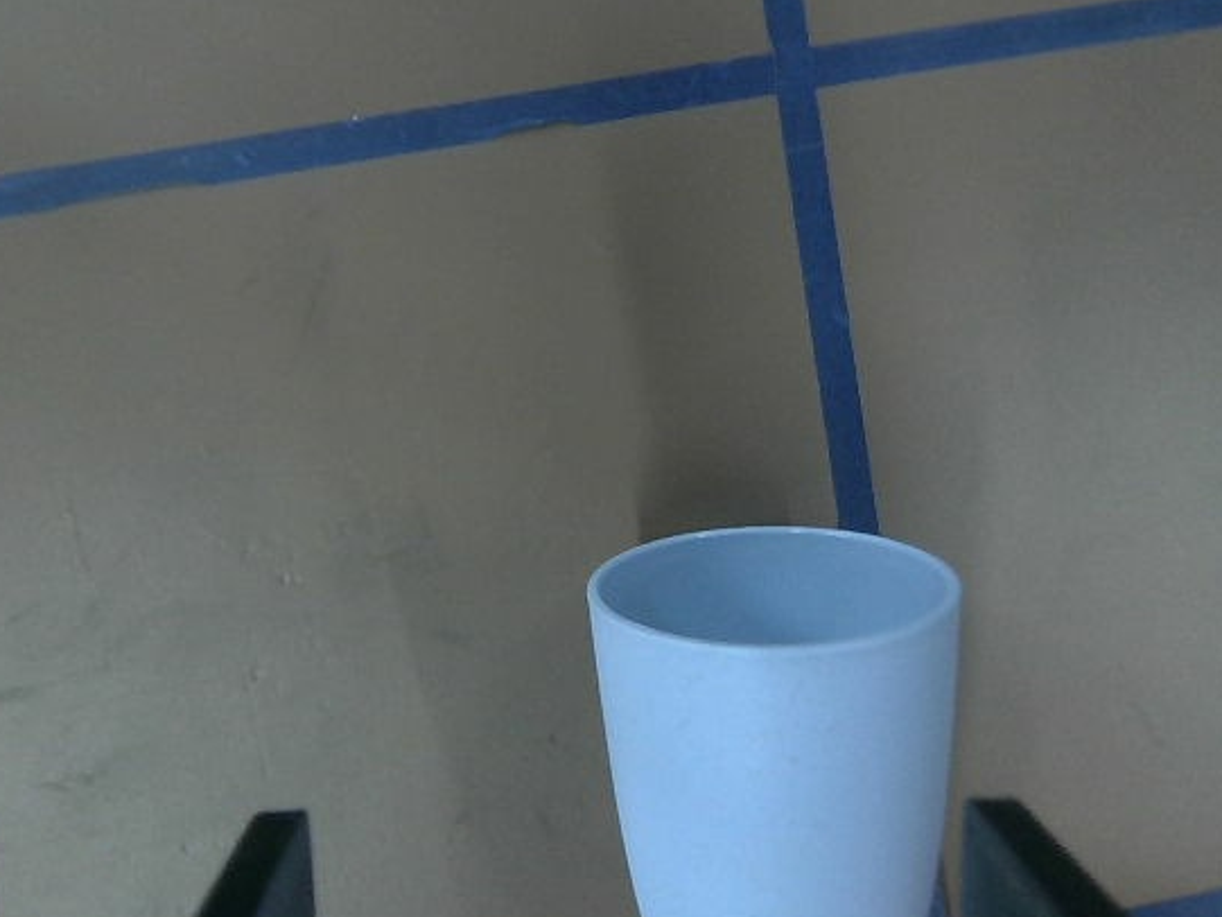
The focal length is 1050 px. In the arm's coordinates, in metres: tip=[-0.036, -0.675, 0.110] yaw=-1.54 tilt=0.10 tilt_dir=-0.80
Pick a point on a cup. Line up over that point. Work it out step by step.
Cup: pixel (780, 660)
Spot straight below the gripper: (572, 662)
Offset right in the image ≈ 0.033 m
Offset up in the image ≈ 0.016 m
Image right, in the arm's axes = (cos(yaw), sin(yaw)) = (cos(-1.54), sin(-1.54)) = (0.031, -1.000)
Image up, in the arm's axes = (-sin(yaw), cos(yaw)) = (1.000, 0.031)
Move = offset right · image right + offset up · image up = 0.033 · (0.031, -1.000) + 0.016 · (1.000, 0.031) = (0.017, -0.033) m
Target = tip + move = (-0.036, -0.675) + (0.017, -0.033) = (-0.019, -0.708) m
Length of the move = √(0.017² + (-0.033)²) = 0.037 m
Lined up before moving (within 0.02 m)? 0.037 ≥ 0.02, so no
